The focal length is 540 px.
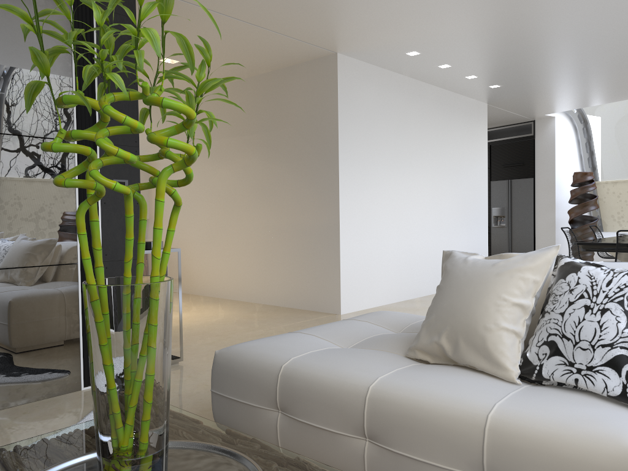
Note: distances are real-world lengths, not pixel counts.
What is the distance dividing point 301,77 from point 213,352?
3464 millimetres

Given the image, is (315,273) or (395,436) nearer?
(395,436)

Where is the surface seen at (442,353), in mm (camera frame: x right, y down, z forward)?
(525, 483, 2224)

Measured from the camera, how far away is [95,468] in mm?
1444

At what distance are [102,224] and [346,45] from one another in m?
3.39

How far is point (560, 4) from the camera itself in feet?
15.5

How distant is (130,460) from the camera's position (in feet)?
3.94

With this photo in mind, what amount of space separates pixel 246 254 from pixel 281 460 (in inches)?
225

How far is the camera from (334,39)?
555cm

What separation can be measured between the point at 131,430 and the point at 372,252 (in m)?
5.43

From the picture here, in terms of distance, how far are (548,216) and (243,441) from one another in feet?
32.3

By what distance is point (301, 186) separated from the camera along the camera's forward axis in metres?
6.42

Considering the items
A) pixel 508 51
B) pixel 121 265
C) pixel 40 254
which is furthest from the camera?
pixel 508 51

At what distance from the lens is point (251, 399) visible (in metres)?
2.39

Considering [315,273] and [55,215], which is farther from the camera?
[315,273]

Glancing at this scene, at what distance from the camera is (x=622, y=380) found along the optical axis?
5.48 feet

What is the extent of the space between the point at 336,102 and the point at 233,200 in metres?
2.06

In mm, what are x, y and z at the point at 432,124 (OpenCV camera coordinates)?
(1644, -1542, 7533)

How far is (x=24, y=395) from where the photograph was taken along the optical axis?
323cm

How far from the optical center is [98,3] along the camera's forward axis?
3541 millimetres

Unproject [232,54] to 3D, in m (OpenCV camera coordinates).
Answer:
(-0.89, -2.00, 5.99)

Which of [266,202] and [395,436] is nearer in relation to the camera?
[395,436]

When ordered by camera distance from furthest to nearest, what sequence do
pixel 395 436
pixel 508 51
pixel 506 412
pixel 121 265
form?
pixel 508 51 → pixel 121 265 → pixel 395 436 → pixel 506 412
